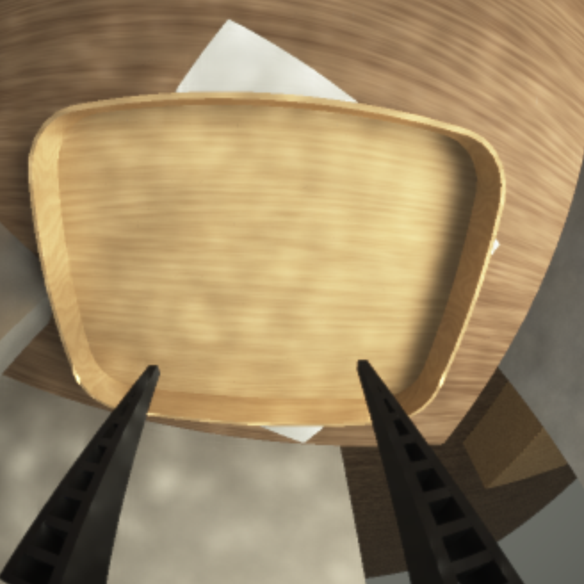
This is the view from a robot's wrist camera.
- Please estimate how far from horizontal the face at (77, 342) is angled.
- 88 degrees
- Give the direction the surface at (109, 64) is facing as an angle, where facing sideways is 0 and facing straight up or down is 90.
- 90 degrees
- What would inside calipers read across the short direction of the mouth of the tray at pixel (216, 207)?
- 224 mm
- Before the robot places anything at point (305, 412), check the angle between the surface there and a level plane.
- 90 degrees
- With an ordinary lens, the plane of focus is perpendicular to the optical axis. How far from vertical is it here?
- 63 degrees
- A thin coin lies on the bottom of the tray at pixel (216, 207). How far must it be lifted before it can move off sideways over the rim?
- 29 mm
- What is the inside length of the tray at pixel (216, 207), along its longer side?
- 295 mm
